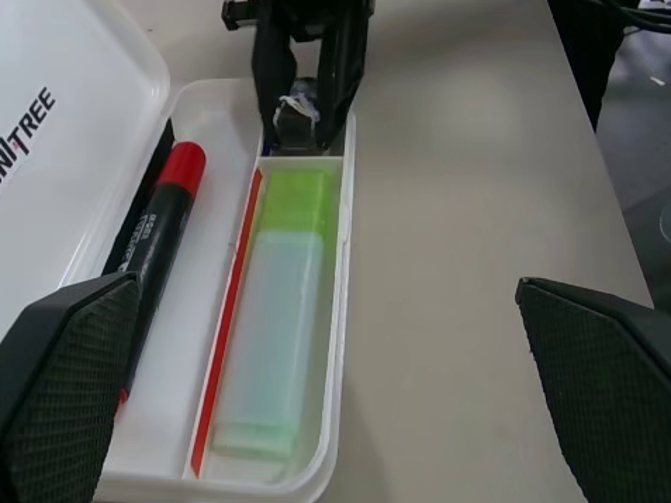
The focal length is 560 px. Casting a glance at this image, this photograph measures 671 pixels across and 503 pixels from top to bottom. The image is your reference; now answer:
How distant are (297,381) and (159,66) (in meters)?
0.17

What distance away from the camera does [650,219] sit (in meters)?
0.42

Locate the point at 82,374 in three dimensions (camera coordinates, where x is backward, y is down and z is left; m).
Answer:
(-0.073, 0.017, 0.034)

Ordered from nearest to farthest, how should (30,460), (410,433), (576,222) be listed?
(30,460), (410,433), (576,222)

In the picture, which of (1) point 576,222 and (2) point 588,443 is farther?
(1) point 576,222

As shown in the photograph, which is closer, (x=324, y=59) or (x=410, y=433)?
(x=410, y=433)

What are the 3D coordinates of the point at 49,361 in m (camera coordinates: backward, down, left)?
(-0.065, 0.013, 0.035)

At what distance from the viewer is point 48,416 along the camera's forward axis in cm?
6.3

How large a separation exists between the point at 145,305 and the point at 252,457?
0.06 meters

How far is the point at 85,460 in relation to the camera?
2.86 inches

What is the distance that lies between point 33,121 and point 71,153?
1.8 centimetres

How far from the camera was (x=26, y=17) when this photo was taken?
196mm

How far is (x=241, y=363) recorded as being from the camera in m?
0.17

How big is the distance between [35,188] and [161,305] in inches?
2.28

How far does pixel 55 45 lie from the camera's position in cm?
20.7

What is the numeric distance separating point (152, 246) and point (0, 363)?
5.14 inches

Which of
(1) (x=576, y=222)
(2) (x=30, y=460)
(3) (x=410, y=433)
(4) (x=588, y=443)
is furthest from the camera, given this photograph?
(1) (x=576, y=222)

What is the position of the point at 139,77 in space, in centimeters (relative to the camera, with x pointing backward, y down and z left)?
(-25.2, -8.1, 9.1)

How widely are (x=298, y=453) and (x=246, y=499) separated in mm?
20

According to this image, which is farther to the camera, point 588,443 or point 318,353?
point 318,353

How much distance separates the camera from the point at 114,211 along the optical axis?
0.683ft

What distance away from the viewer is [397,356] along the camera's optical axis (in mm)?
181

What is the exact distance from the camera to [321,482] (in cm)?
15.0
